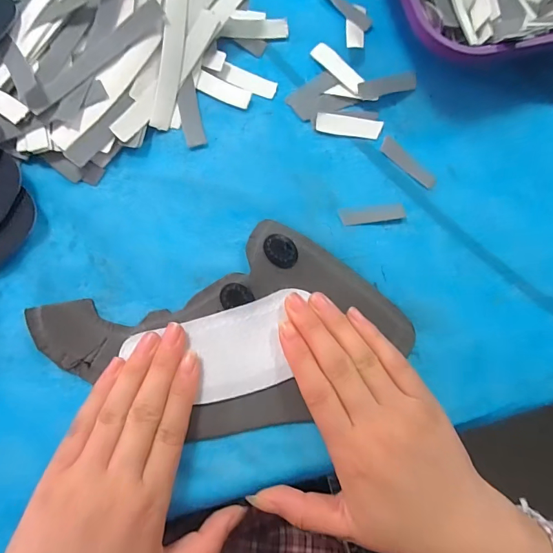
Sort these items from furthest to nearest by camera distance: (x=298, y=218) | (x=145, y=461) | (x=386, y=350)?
(x=298, y=218) → (x=386, y=350) → (x=145, y=461)

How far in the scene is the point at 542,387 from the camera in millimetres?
252

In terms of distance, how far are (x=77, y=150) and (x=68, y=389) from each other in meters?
0.15

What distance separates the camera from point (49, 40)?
0.783ft

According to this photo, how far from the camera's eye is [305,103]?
26.6 centimetres

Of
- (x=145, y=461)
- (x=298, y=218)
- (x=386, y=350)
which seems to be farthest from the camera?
(x=298, y=218)

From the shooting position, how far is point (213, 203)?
251 mm

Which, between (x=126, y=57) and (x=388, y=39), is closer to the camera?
(x=126, y=57)

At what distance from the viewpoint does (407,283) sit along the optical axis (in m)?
0.25

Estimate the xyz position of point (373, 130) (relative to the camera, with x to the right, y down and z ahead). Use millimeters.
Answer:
(69, -103, 266)

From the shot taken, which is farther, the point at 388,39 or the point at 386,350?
the point at 388,39

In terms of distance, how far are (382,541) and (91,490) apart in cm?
15.8

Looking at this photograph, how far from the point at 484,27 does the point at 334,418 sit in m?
0.27

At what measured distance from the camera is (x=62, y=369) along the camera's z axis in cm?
22.7

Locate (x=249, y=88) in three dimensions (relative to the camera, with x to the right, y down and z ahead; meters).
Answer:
(-0.019, -0.131, 0.261)

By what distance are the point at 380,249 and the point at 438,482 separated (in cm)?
14.1

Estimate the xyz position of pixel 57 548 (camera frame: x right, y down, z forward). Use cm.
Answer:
(-10.7, 13.3, 18.4)

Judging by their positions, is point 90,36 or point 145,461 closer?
point 145,461

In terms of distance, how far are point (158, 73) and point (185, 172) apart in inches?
2.56

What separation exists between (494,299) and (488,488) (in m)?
0.12

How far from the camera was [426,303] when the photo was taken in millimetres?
253

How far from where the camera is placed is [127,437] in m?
0.20

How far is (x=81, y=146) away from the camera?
0.782 ft
